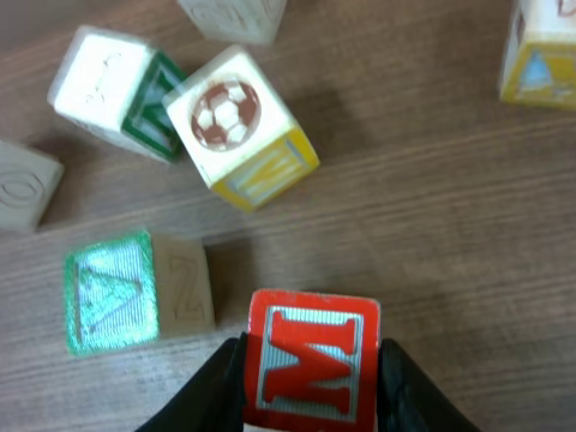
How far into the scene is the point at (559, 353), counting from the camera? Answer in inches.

3.8 inches.

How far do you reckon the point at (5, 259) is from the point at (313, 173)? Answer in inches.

5.2 inches.

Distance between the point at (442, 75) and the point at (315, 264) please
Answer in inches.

2.9 inches.

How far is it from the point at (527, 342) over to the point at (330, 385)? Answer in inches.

2.3 inches.

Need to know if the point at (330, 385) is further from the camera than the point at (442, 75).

Nope.

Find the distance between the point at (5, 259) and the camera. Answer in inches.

6.4 inches.

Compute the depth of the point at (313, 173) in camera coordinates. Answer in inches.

5.1 inches.

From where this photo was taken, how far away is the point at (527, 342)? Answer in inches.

4.0 inches.

